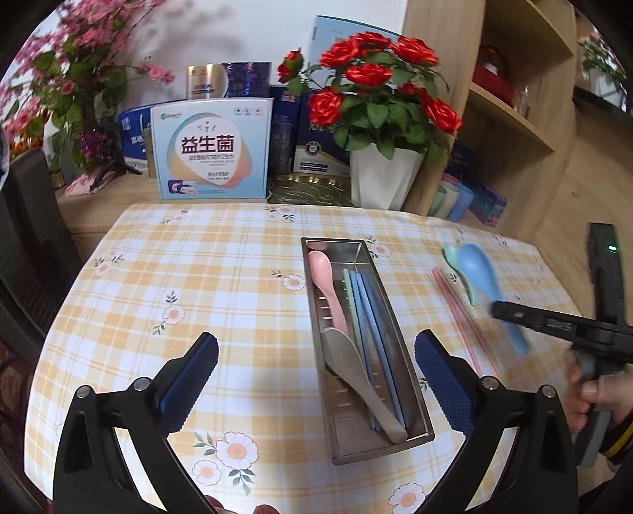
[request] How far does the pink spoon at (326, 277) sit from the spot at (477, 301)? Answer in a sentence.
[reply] From the spot at (477, 301) to the pink spoon at (326, 277) it is 10.8 inches.
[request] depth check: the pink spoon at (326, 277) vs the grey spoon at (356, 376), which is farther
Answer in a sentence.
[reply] Of the pink spoon at (326, 277) and the grey spoon at (356, 376), the one farther from the camera is the pink spoon.
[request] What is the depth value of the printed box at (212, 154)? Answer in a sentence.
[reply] From the lens, the printed box at (212, 154) is about 18.2 inches away.
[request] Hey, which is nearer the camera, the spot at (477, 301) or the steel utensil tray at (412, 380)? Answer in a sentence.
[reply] Looking at the spot at (477, 301) and the steel utensil tray at (412, 380), the camera sits closer to the steel utensil tray at (412, 380).
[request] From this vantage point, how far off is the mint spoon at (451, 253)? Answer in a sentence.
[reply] From where the picture was taken, the mint spoon at (451, 253) is about 16.9 inches away.
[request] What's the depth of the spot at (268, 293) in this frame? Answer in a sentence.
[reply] Seen from the camera, the spot at (268, 293) lies at a depth of 12.4 inches.
